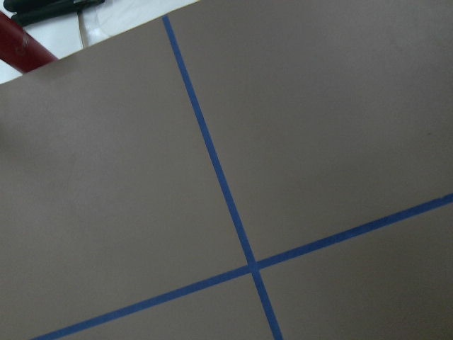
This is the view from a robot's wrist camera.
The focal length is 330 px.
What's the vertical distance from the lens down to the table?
41.7 cm
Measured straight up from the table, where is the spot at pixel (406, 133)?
0.0 cm
